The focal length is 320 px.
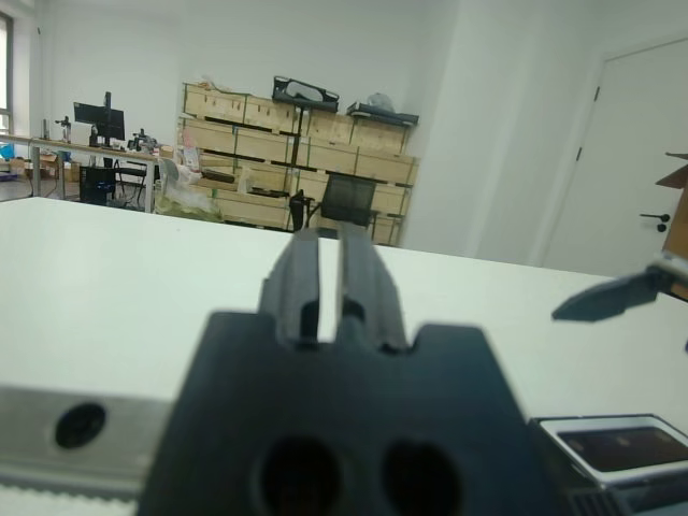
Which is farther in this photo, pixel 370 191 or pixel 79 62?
pixel 79 62

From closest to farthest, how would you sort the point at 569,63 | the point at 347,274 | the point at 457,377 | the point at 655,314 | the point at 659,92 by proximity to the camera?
1. the point at 457,377
2. the point at 347,274
3. the point at 655,314
4. the point at 659,92
5. the point at 569,63

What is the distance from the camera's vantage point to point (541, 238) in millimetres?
2496

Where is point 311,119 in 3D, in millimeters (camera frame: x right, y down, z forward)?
(-152, -1251, 2824)

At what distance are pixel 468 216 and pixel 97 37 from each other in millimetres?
4333

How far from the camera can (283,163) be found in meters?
2.911

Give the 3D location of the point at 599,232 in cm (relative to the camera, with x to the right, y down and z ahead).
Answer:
(177.5, -17.9, 205.4)

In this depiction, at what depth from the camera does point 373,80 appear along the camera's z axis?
2919 mm

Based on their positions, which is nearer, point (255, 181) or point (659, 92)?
point (659, 92)

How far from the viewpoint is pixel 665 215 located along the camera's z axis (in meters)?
1.627

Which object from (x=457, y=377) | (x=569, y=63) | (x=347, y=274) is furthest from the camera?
(x=569, y=63)

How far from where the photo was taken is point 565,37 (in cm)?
223.2

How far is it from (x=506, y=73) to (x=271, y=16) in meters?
2.002

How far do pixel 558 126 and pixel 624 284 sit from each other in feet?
9.272

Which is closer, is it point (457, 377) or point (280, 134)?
point (457, 377)

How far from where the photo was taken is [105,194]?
11.078ft

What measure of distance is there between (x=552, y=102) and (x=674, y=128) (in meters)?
0.855

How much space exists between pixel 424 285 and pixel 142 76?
4269mm

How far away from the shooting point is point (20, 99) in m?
3.487

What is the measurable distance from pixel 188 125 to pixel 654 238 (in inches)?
132.63

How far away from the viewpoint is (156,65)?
3474 mm

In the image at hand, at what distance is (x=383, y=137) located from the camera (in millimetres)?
2823

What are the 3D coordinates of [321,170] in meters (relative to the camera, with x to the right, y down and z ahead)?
(-0.057, -0.821, 2.897)
